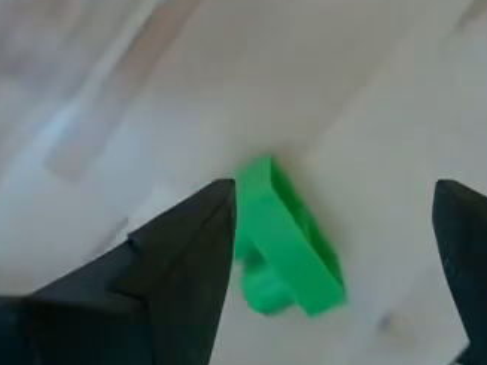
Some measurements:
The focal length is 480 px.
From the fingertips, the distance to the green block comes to 88 millimetres.
